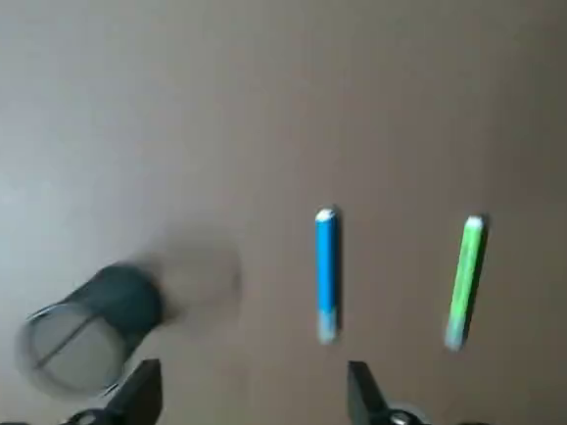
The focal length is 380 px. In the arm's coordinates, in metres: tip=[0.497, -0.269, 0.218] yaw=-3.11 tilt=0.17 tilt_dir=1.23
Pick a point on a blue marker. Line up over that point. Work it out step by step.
Blue marker: pixel (326, 274)
Where the gripper would land: (283, 231)
Error right in the picture: about 0.042 m
Error up in the picture: about -0.042 m
Picture right, in the arm's axes = (cos(yaw), sin(yaw)) = (cos(-3.11), sin(-3.11)) = (-1.000, -0.032)
Picture up, in the arm's axes = (-sin(yaw), cos(yaw)) = (0.032, -1.000)
Move = error right * picture right + error up * picture up = 0.042 * (-1.000, -0.032) + (-0.042) * (0.032, -1.000) = (-0.043, 0.041) m
New position = tip + move = (0.497, -0.269) + (-0.043, 0.041) = (0.454, -0.228) m
Length of the move = sqrt((-0.043)^2 + 0.041^2) = 0.059 m
Lined up before moving (within 0.02 m)? 0.059 >= 0.02, so no
